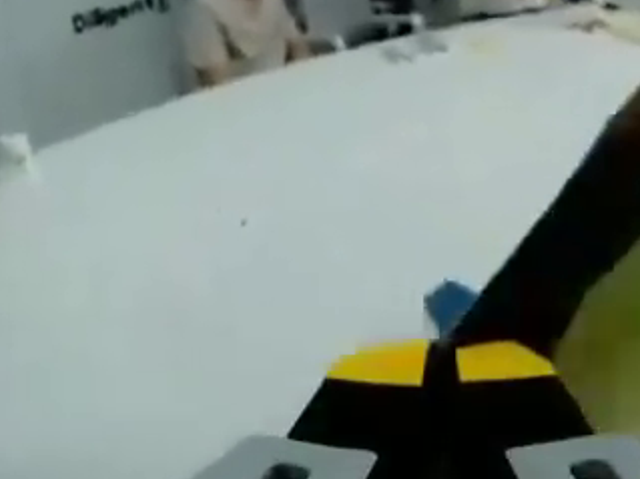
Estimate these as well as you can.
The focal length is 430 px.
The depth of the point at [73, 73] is 2.086m.
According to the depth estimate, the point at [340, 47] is 1.703m from the camera.
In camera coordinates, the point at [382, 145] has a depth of 0.617m.
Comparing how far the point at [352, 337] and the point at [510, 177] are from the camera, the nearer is the point at [352, 337].
